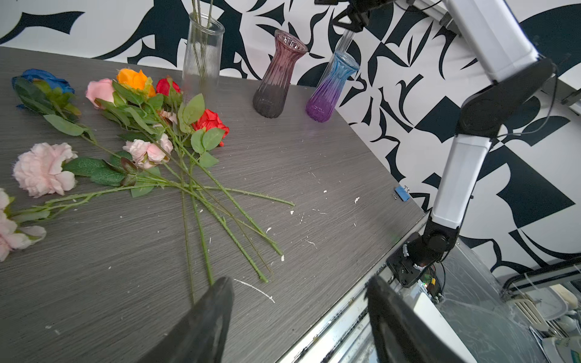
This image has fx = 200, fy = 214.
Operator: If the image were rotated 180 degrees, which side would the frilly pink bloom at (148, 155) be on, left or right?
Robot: Right
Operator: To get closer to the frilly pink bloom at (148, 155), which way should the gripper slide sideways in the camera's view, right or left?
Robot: Left
